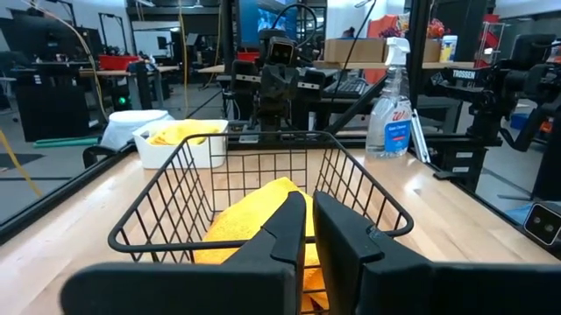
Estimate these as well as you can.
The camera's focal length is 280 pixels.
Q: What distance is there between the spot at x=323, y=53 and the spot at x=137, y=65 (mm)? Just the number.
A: 3200
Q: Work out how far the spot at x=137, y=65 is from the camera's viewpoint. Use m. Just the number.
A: 4.311
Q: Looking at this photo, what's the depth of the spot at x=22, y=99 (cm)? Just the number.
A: 380.9
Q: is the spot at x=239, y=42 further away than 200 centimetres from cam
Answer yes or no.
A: no
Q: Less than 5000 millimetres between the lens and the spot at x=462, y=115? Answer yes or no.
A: yes
